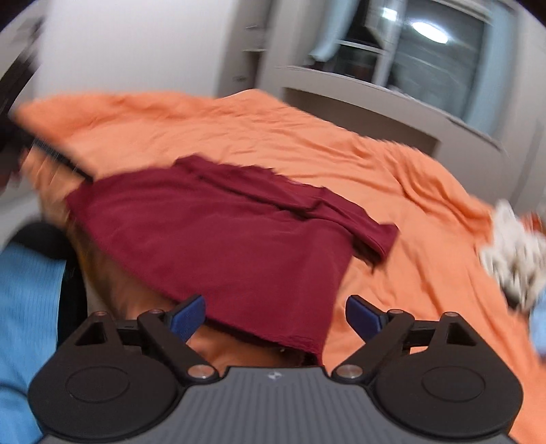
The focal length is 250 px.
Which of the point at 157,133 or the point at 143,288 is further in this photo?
the point at 157,133

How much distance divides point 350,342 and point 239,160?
63.6cm

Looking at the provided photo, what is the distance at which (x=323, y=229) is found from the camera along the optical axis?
1.318 feet

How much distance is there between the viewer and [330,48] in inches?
71.11

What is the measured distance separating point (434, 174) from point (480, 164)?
3.494 feet

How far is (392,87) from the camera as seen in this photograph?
2108 mm

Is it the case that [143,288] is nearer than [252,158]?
Yes

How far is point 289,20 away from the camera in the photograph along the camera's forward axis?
1592 millimetres

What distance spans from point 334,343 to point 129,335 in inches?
7.00

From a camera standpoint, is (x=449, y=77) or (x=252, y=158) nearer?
(x=252, y=158)

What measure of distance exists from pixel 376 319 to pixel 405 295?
0.335m

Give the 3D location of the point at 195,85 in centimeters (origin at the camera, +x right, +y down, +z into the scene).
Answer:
(-67.4, -128.7, 179.9)

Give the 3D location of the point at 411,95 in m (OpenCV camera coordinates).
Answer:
(1.456, -1.503, 2.099)

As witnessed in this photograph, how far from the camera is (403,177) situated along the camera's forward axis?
0.871 meters

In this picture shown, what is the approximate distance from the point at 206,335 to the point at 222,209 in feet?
0.662

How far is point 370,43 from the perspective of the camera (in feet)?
6.144

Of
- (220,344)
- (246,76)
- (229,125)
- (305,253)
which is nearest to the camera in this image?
(220,344)

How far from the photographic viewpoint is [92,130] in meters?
0.625

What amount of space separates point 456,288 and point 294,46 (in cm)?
218.0

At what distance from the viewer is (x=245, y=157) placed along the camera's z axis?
765 millimetres

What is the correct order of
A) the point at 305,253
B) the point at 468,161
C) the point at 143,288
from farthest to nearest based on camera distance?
the point at 468,161
the point at 305,253
the point at 143,288

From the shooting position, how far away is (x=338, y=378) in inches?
2.13

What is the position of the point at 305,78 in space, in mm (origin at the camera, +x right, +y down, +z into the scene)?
(251, -1302, 1778)
